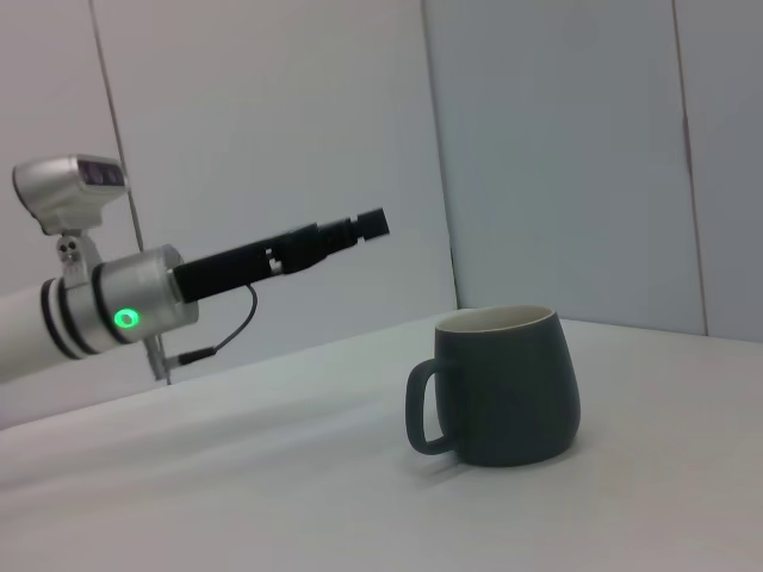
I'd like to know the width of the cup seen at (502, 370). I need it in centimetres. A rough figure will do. 11cm
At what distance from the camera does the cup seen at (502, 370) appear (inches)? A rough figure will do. 18in
